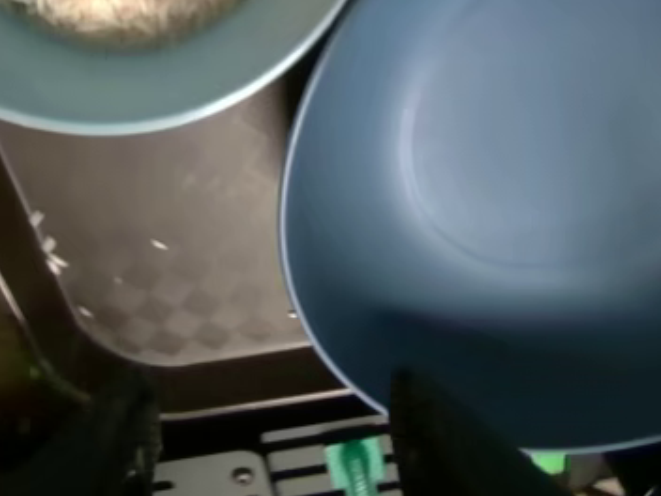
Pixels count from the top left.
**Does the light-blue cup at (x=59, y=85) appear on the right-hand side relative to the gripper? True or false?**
false

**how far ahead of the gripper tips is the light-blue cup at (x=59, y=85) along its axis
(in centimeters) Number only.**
7.0

